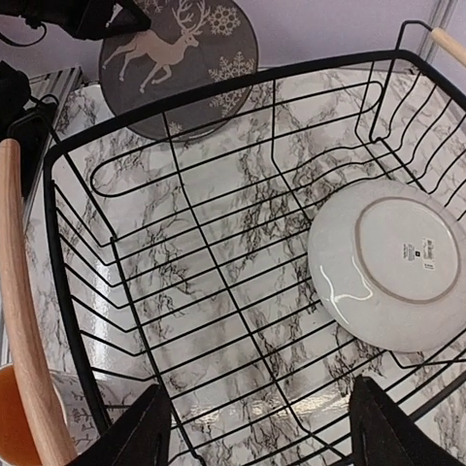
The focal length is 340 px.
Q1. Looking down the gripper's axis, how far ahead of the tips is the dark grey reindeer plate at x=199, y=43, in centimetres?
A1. ~39.5 centimetres

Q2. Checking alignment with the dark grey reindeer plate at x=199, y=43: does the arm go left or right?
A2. left

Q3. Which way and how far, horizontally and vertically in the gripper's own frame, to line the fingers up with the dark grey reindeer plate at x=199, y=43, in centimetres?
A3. left by 7.2 centimetres, up by 13.4 centimetres

